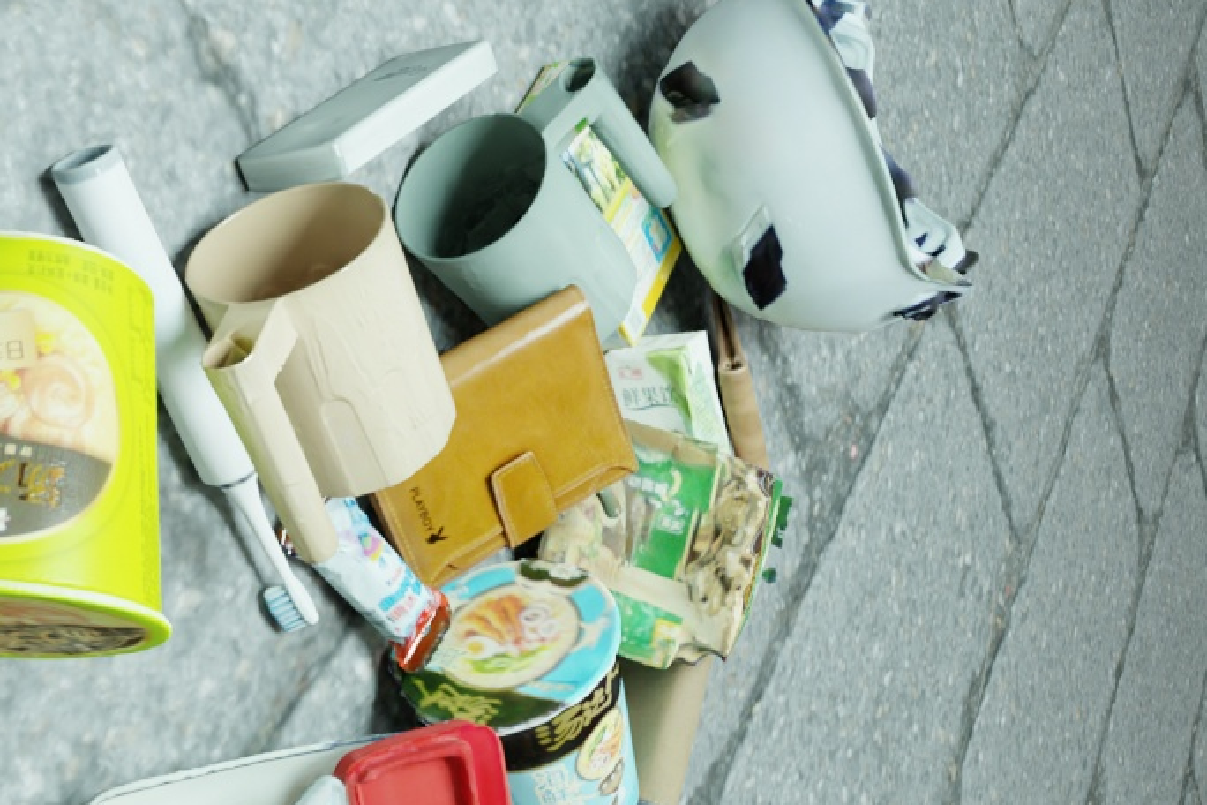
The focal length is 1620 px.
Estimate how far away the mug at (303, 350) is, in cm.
64.7
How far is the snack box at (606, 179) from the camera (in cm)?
89.1
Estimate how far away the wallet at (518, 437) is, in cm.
76.6
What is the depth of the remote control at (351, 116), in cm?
71.8
